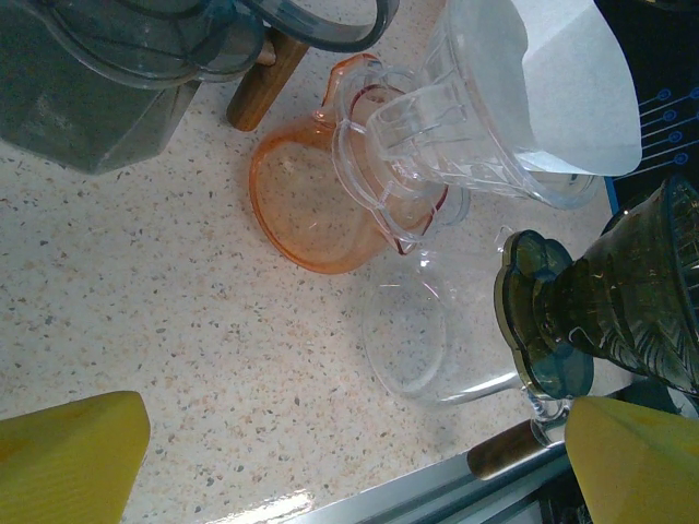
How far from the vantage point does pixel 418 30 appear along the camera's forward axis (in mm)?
425

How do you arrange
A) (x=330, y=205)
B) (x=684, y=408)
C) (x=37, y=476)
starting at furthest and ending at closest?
(x=684, y=408) → (x=330, y=205) → (x=37, y=476)

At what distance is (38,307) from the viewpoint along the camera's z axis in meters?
0.185

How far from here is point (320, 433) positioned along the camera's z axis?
25.9 centimetres

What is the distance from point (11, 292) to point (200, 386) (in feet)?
0.309

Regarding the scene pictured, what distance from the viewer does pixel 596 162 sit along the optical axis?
0.559 ft

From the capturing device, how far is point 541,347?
8.61 inches

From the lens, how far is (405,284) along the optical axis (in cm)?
33.5

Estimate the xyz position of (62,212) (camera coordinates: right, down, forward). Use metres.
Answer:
(-0.135, -0.023, 0.198)

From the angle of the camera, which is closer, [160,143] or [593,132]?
[593,132]

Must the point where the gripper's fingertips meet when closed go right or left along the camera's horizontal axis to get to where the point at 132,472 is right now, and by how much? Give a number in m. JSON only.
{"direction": "left", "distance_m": 0.047}

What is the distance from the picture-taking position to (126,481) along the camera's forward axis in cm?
8.7

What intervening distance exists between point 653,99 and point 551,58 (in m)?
0.659

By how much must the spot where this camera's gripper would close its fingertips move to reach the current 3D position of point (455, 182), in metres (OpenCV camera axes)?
(0.045, -0.068, 0.091)

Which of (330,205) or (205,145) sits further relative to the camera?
(330,205)

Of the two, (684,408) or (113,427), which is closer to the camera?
(113,427)

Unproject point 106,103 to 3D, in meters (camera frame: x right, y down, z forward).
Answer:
(-0.091, -0.059, 0.157)

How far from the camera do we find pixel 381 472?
28.1 centimetres

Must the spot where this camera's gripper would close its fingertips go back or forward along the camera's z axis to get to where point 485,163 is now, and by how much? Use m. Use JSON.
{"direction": "forward", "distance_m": 0.057}

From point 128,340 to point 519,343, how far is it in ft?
0.627

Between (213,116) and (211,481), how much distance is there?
0.207 meters

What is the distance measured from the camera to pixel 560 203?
158mm

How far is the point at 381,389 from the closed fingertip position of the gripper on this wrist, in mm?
212

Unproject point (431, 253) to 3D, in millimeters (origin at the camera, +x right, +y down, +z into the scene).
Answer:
(70, -7, 363)

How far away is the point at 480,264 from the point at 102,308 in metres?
0.317

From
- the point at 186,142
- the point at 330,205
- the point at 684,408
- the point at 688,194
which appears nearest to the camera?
the point at 688,194

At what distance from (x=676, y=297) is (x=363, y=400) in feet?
0.621
